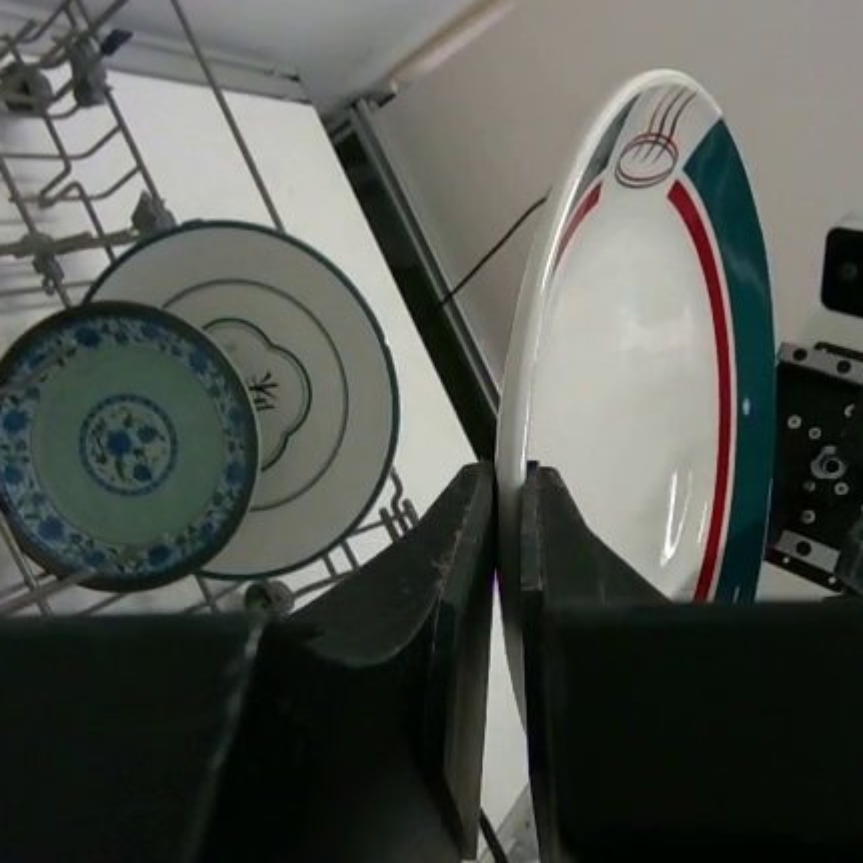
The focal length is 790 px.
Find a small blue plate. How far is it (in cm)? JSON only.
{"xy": [117, 427], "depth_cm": 41.2}
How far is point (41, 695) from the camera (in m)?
0.03
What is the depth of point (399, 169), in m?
1.06
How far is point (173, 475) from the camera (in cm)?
41.1
